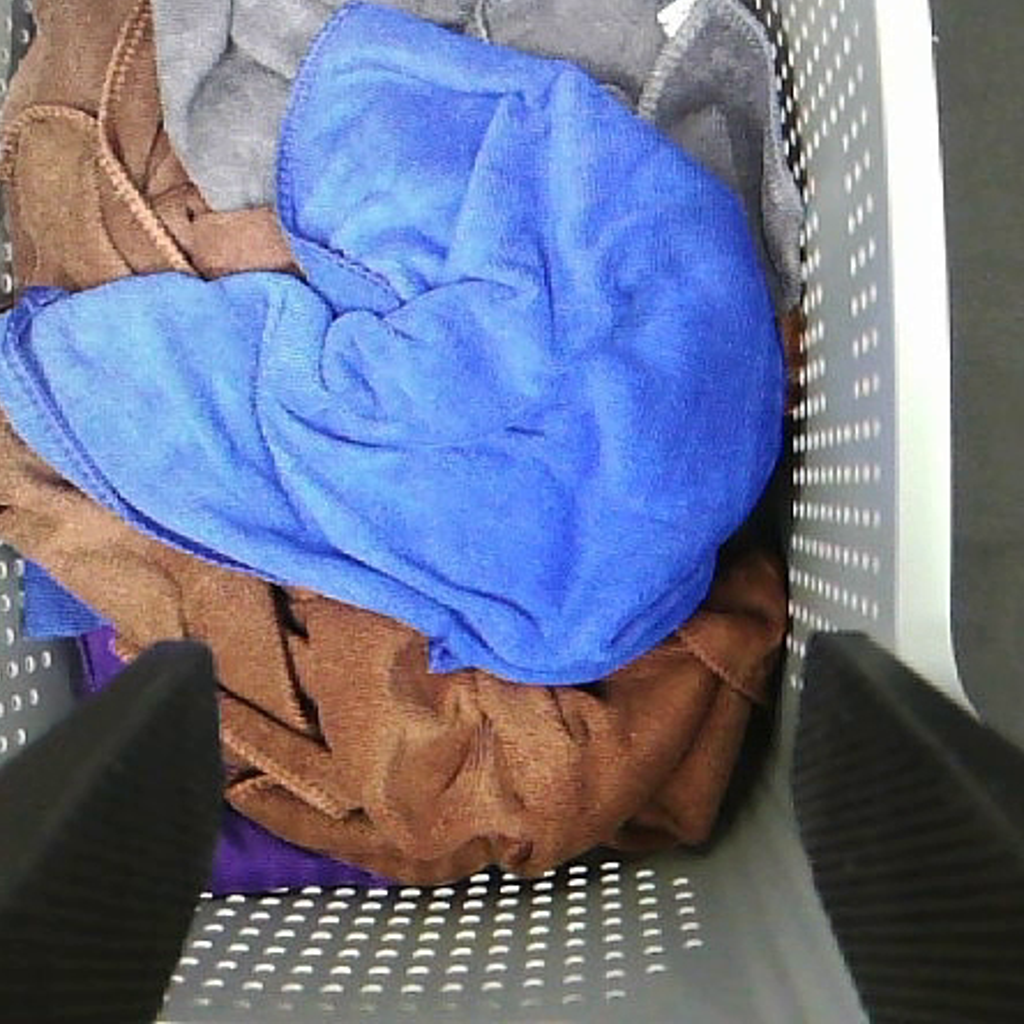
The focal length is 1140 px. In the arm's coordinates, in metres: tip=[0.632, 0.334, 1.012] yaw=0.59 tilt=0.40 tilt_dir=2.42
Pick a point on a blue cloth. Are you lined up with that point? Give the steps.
Blue cloth: at (494, 434)
Where the gripper would land: (566, 543)
Offset right in the image ~ -0.022 m
Offset up in the image ~ 0.032 m
Image right, in the arm's axes = (cos(yaw), sin(yaw)) = (cos(0.59), sin(0.59)) = (0.831, 0.556)
Image up, in the arm's axes = (-sin(yaw), cos(yaw)) = (-0.556, 0.831)
Move = offset right * image right + offset up * image up = -0.022 * (0.831, 0.556) + 0.032 * (-0.556, 0.831) = (-0.036, 0.014) m
New position = tip + move = (0.632, 0.334) + (-0.036, 0.014) = (0.596, 0.348) m
Length of the move = sqrt((-0.036)**2 + 0.014**2) = 0.039 m
Lined up (within 0.02 m)? 0.039 >= 0.02, so no
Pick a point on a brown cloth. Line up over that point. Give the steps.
Brown cloth: at (407, 771)
Where the gripper would land: (566, 543)
Offset right in the image ~ -0.044 m
Offset up in the image ~ -0.064 m
Image right, in the arm's axes = (cos(yaw), sin(yaw)) = (cos(0.59), sin(0.59)) = (0.831, 0.556)
Image up, in the arm's axes = (-sin(yaw), cos(yaw)) = (-0.556, 0.831)
Move = offset right * image right + offset up * image up = -0.044 * (0.831, 0.556) + (-0.064) * (-0.556, 0.831) = (-0.001, -0.078) m
New position = tip + move = (0.632, 0.334) + (-0.001, -0.078) = (0.631, 0.256) m
Length of the move = sqrt((-0.001)**2 + (-0.078)**2) = 0.078 m
Already lined up (within 0.02 m)? 0.078 >= 0.02, so no
